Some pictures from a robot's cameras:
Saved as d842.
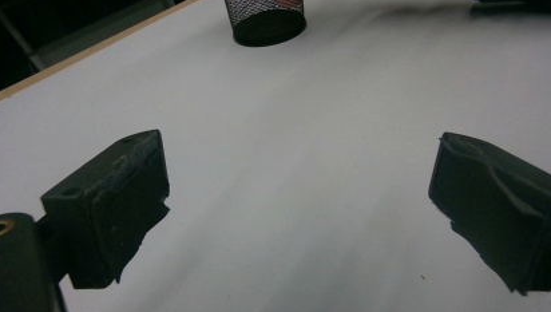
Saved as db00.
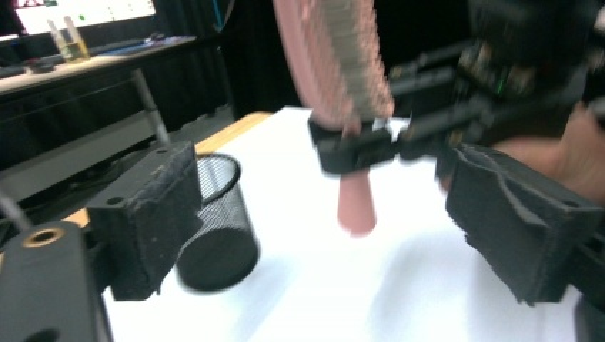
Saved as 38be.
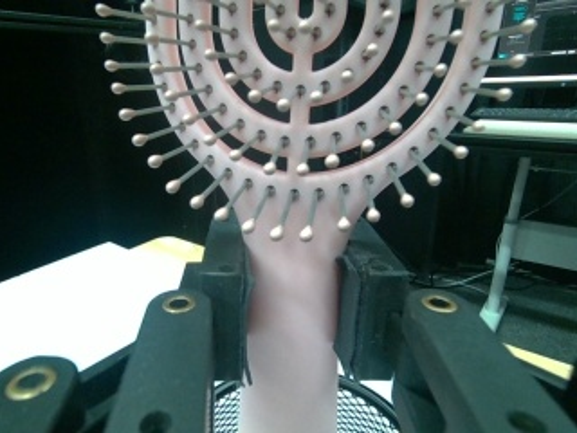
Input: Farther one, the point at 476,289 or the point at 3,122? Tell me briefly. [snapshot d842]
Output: The point at 3,122 is the more distant one.
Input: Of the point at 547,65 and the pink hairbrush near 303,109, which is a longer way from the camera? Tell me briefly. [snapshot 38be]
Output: That would be the point at 547,65.
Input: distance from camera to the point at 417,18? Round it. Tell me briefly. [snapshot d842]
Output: That's 30 centimetres.
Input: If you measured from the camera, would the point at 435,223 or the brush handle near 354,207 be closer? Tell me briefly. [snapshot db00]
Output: Should be the brush handle near 354,207.
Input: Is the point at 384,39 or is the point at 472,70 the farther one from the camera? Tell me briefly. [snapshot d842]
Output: The point at 384,39, I'd say.
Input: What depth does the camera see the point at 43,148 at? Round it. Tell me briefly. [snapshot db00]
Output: It's roughly 141 centimetres from the lens.
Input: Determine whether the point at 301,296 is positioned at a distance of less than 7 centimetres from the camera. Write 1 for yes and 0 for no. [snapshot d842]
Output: 0
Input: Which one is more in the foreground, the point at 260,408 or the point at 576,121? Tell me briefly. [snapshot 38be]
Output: The point at 260,408, I think.
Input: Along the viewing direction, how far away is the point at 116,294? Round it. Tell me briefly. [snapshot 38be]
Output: It's about 41 centimetres away.
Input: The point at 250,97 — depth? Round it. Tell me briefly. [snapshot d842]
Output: I'd estimate 24 centimetres.
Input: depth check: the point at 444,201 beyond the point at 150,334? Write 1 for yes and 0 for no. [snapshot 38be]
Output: 1
